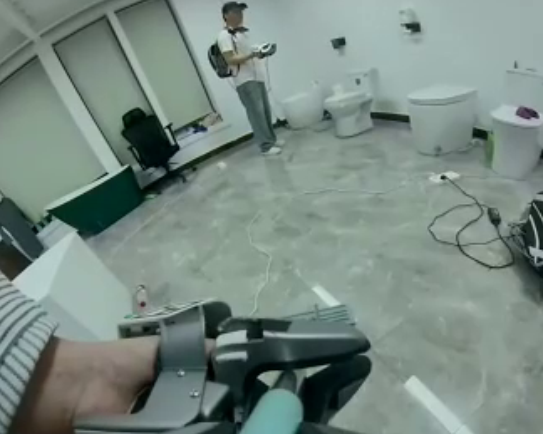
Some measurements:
Judge whether the surface at (x=123, y=282) lies more than 0.99 m away from the camera. Return JSON.
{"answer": true}

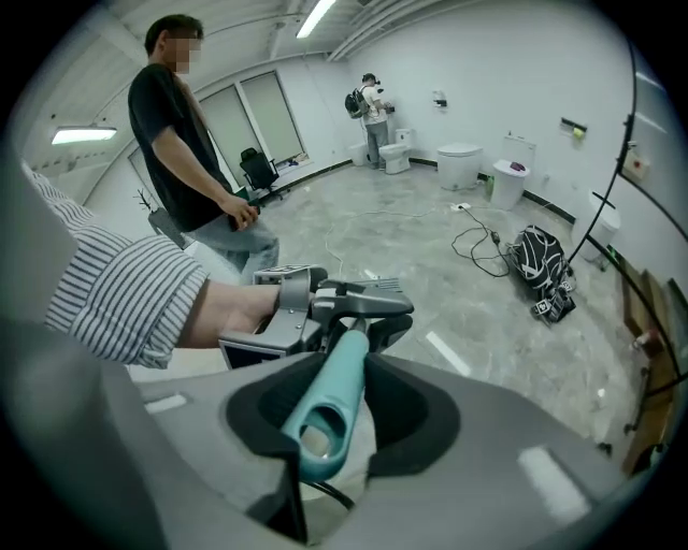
Judge whether the surface at (x=255, y=318) lies more than 0.08 m away from the camera. Return JSON.
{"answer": true}

